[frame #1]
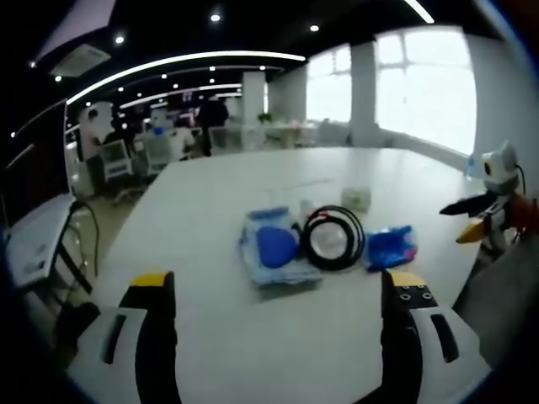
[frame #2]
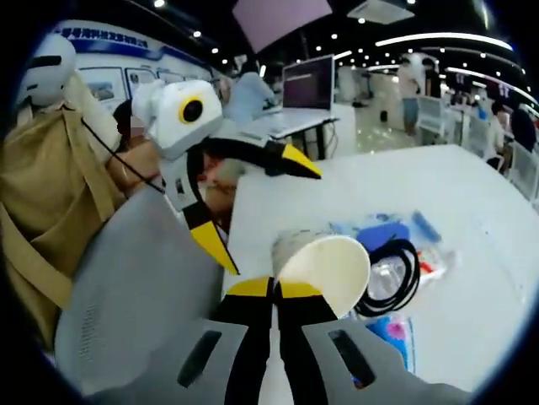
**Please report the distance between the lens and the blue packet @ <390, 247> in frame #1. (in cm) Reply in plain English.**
28.6 cm, roughly.

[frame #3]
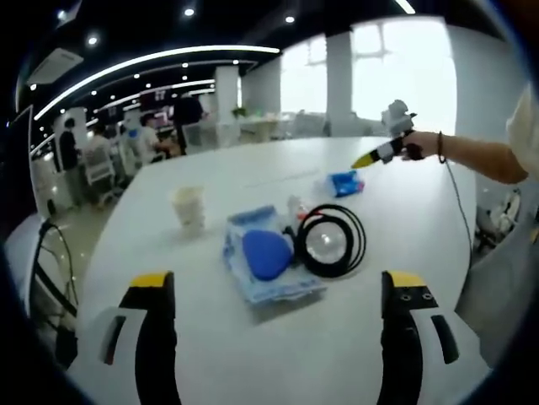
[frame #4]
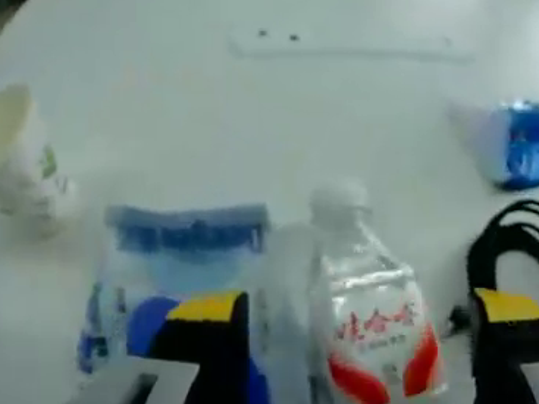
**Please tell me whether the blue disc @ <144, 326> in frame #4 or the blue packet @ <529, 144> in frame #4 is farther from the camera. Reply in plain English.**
The blue packet sits farther back.

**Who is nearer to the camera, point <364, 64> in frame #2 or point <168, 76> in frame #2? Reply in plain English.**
Point <168, 76> in frame #2, it seems.

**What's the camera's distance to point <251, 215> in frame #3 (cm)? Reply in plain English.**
Depth: 34.9 cm.

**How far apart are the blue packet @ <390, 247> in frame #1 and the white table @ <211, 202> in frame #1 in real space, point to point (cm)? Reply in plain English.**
Estimated: 46.5 cm.

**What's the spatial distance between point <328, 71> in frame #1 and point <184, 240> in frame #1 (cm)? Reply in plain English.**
My estimate is 427.6 cm.

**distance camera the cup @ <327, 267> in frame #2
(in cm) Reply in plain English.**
10.7 cm from the camera.

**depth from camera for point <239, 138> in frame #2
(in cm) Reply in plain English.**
It's roughly 18.3 cm from the lens.

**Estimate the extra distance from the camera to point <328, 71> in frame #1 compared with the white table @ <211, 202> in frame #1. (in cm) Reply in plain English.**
266.8 cm, approximately.

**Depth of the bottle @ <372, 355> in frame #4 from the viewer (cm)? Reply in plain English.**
Looks like 10.4 cm.

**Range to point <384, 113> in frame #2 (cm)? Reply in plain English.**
Roughly 369.5 cm.

